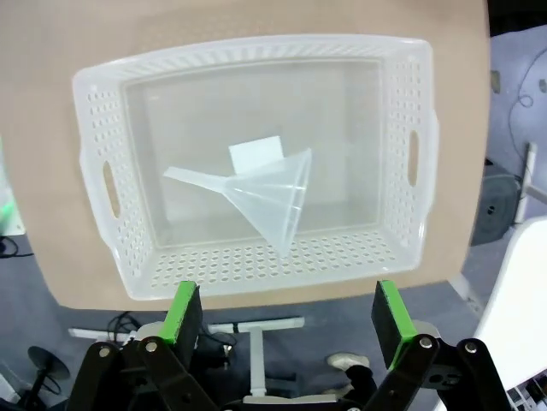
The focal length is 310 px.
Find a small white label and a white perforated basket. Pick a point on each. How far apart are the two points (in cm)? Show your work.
Small white label: pixel (257, 154), depth: about 30.0 cm
White perforated basket: pixel (402, 154), depth: about 27.8 cm
Gap across the image: about 14.0 cm
Depth gap = 30.0 - 27.8 = 2.2 cm
Distance = sqrt(gap across the image^2 + depth gap^2) = sqrt(14.0^2 + 2.2^2) = 14.2 cm
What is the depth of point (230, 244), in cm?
33.5
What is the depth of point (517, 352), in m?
0.516
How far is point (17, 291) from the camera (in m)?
1.362
